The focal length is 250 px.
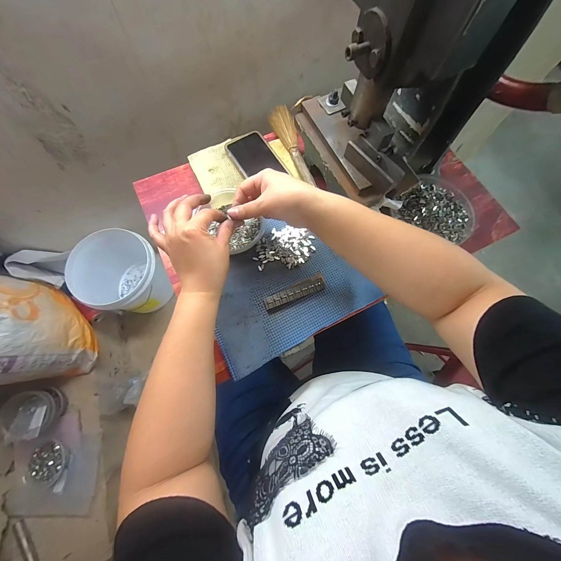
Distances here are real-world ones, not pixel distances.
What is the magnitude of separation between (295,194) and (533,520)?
309mm

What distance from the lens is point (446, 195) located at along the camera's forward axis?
0.443m

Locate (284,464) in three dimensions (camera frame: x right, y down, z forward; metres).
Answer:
(0.004, 0.166, 0.227)

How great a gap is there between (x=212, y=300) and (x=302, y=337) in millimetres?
155

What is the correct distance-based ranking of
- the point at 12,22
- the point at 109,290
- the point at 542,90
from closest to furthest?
1. the point at 542,90
2. the point at 12,22
3. the point at 109,290

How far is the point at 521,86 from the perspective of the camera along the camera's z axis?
0.362 m

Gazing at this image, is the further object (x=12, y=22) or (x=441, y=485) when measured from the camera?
(x=12, y=22)

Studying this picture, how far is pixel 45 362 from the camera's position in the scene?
0.707 meters

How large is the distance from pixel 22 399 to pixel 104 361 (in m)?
0.216

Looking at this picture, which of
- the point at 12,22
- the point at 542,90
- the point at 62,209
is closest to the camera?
the point at 542,90

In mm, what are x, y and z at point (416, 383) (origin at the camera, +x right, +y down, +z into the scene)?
(139, 104, 256)

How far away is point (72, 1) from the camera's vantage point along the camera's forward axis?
14.77 inches

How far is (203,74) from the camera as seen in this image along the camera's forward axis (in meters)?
0.519

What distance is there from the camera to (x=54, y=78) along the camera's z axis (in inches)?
17.88

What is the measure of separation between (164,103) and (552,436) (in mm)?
755

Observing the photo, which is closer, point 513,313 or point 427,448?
point 427,448

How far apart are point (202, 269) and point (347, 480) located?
24.9 centimetres

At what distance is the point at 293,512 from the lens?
18.8 centimetres

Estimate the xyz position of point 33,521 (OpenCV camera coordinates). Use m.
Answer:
(-0.728, 0.711, 0.744)

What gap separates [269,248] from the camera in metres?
0.426

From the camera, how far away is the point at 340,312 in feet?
1.311

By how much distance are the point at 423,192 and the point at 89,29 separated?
0.613 meters

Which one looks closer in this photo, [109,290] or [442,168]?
[442,168]
